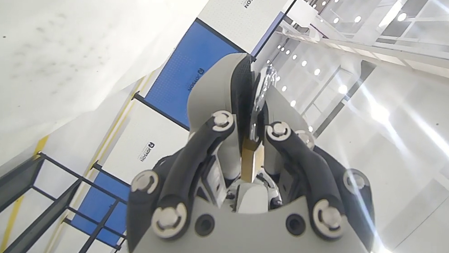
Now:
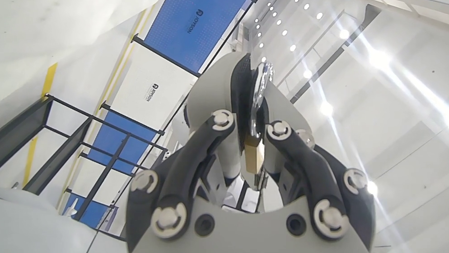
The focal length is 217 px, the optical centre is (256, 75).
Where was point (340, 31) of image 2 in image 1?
[338, 86]
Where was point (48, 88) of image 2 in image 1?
[41, 147]
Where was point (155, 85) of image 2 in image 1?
[151, 144]
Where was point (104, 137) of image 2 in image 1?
[91, 202]
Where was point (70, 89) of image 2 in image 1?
[63, 148]
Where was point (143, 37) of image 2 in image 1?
[144, 94]
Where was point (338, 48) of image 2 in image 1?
[337, 103]
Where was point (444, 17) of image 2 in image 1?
[438, 70]
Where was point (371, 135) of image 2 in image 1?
[383, 197]
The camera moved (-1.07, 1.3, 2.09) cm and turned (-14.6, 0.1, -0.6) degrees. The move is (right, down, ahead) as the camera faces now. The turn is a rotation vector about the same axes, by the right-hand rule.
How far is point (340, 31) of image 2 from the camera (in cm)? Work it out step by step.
Same point in image 1: (338, 86)
Lens distortion: small
Without the rotation = (338, 86) rotated by (14.6, -0.1, 0.6) degrees = (339, 31)
Parallax in x = 339 - 340 = -1 px, too small to triangulate
Estimated depth: about 897.6 cm
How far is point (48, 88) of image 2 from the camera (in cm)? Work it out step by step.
Same point in image 1: (41, 147)
Lens distortion: too large to triangulate
Estimated depth: about 171.9 cm
